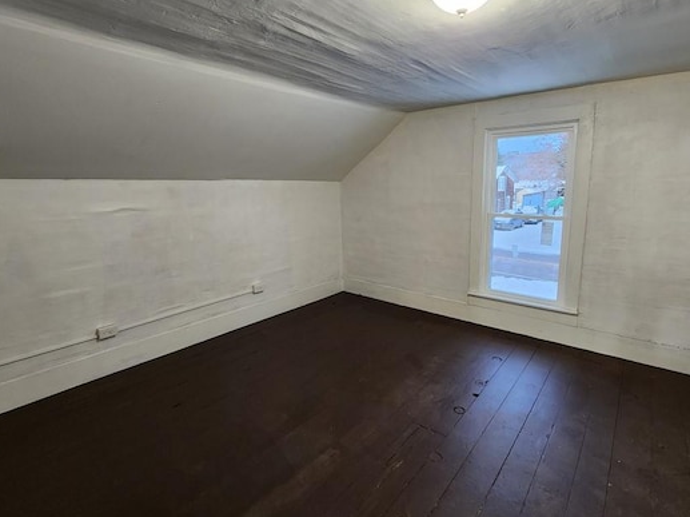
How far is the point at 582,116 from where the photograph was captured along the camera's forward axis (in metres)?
2.69

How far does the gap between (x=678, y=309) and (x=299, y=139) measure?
3.31m

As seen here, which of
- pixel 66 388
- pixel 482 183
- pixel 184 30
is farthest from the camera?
pixel 482 183

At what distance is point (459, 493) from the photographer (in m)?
1.72

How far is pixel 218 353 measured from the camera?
3.28m

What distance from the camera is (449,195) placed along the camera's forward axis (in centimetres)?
360

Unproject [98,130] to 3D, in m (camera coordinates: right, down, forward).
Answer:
(-1.51, -0.80, 2.30)

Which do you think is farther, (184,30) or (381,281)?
(381,281)

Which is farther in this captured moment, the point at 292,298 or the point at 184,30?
the point at 292,298

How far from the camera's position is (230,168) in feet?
11.0

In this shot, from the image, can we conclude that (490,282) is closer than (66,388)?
No

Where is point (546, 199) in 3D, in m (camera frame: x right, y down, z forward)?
(1.77, -0.52, 3.03)

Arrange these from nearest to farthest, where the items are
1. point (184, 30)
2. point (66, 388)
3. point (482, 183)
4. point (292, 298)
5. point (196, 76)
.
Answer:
point (184, 30)
point (196, 76)
point (66, 388)
point (482, 183)
point (292, 298)

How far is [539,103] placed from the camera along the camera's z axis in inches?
113

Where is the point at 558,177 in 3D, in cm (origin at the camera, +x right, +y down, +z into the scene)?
(183, -70, 293)

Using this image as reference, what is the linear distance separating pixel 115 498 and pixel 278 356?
147cm

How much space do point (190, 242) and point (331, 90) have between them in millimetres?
1829

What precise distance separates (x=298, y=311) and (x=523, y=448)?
273 cm

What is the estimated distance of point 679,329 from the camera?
251 cm

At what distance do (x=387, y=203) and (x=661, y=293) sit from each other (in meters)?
2.60

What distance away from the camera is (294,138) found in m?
3.26

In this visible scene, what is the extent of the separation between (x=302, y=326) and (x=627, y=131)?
10.7 ft

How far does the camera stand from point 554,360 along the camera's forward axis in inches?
112
